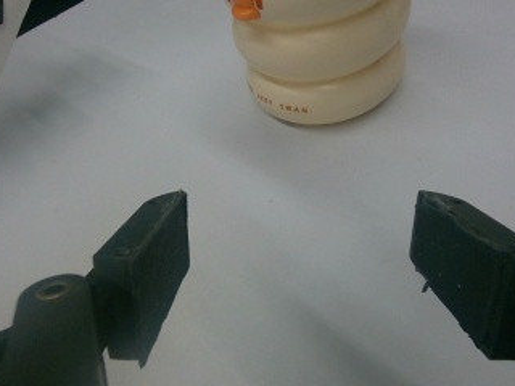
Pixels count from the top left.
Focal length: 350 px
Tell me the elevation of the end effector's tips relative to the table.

Roughly 5.7cm

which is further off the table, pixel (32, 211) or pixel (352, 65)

Pixel (352, 65)

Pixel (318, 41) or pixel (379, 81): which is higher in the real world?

Pixel (318, 41)

